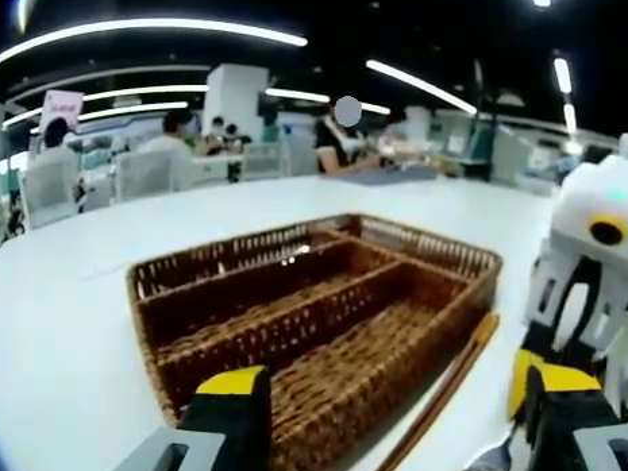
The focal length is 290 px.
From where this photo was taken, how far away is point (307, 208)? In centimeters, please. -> 68.6 centimeters
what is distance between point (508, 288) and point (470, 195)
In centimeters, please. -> 81.3 centimeters
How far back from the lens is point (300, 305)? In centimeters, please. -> 20.8 centimeters
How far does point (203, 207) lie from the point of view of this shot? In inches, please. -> 27.9 inches
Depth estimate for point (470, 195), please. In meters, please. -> 0.992 meters
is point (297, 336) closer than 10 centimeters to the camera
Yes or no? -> no
